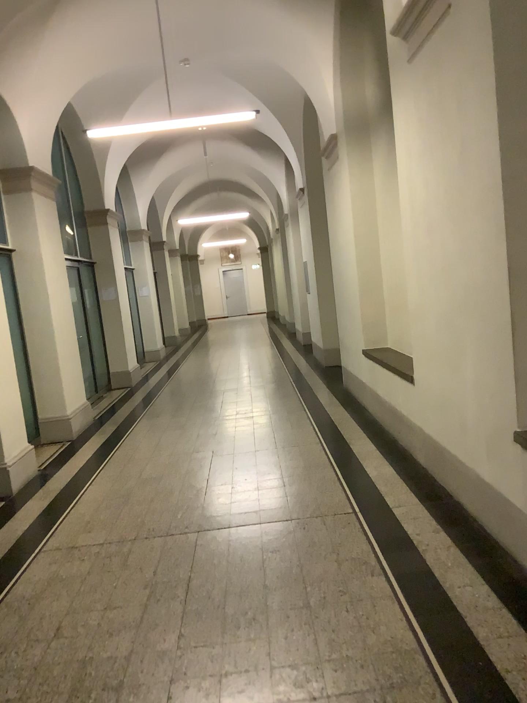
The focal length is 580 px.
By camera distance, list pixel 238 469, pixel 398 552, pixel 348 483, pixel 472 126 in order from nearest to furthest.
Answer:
pixel 472 126, pixel 398 552, pixel 348 483, pixel 238 469

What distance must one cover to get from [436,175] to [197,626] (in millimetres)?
2722

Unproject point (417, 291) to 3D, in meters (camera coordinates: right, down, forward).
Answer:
(1.06, -0.36, 4.01)

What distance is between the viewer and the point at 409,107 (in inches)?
150

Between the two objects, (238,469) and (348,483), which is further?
(238,469)

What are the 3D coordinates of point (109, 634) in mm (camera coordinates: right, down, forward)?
(-696, 1326, 2666)

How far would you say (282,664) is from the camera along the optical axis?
2328mm

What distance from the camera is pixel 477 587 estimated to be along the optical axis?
2703mm

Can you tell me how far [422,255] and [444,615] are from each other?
2.21 m

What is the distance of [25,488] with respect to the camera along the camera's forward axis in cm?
469

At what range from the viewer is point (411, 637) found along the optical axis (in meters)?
2.41

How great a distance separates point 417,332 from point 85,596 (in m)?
2.70

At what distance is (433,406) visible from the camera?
3973mm

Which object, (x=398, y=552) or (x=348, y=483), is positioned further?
(x=348, y=483)

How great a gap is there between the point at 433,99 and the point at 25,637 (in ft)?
11.5

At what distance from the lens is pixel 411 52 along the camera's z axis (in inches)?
142

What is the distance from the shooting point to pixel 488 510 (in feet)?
10.6

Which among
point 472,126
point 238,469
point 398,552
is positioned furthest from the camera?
point 238,469

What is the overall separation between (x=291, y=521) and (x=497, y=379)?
1.60 metres

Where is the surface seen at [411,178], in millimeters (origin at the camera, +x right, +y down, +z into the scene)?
(991, -1095, 3871)

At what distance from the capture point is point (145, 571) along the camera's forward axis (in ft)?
10.6

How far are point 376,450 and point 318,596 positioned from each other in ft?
7.10

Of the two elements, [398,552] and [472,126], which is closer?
[472,126]
